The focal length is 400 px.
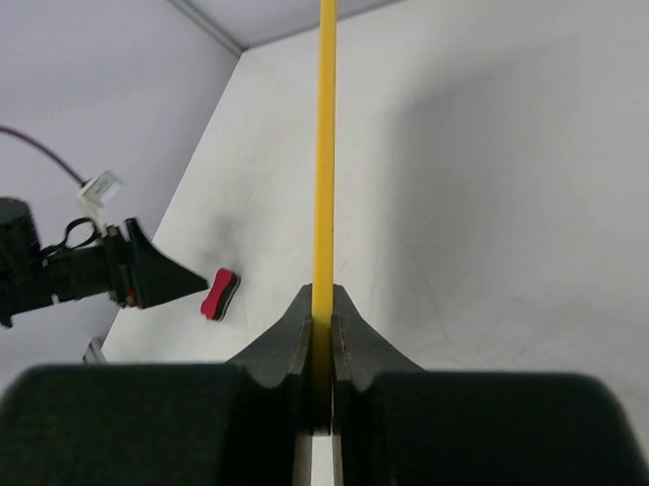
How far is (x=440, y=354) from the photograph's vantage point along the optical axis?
0.32 metres

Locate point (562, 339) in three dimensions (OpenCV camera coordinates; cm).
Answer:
(16.0, 6.2, 26.5)

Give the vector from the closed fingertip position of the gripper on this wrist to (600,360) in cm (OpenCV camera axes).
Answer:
(17.5, 5.4, 9.8)

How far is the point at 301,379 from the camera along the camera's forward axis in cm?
6.7

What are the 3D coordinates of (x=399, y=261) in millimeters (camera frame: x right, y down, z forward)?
(70, 13, 379)

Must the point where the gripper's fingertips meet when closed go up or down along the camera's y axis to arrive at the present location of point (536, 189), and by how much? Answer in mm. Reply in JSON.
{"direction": "up", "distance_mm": 64}

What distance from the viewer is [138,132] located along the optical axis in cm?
81.5

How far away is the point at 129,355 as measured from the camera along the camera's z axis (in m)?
0.70

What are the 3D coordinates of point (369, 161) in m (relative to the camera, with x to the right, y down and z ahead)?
(0.051, -0.101, 0.458)

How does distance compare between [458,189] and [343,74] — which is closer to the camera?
[458,189]

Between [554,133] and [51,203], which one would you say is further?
[51,203]

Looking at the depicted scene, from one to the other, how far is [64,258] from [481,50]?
1.598ft

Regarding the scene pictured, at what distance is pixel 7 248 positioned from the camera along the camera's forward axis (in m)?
0.37

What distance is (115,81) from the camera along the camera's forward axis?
769 mm

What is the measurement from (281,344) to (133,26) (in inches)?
35.39

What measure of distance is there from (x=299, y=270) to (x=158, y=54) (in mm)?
628

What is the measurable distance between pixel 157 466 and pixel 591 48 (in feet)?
1.38

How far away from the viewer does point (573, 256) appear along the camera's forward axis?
0.913 ft

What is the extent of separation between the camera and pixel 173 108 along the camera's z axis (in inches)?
33.43

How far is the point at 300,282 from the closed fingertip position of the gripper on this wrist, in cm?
31.5

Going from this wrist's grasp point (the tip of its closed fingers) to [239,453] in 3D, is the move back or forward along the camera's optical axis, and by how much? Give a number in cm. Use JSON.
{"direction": "back", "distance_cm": 11.3}

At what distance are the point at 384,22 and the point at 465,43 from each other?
0.16 metres

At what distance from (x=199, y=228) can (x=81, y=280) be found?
0.919 feet

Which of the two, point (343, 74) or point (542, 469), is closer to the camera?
point (542, 469)

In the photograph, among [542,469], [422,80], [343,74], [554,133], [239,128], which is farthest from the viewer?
[239,128]

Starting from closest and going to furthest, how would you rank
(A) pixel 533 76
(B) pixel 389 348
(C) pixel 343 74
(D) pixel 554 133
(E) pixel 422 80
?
(B) pixel 389 348 < (D) pixel 554 133 < (A) pixel 533 76 < (E) pixel 422 80 < (C) pixel 343 74

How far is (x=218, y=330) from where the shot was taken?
0.54m
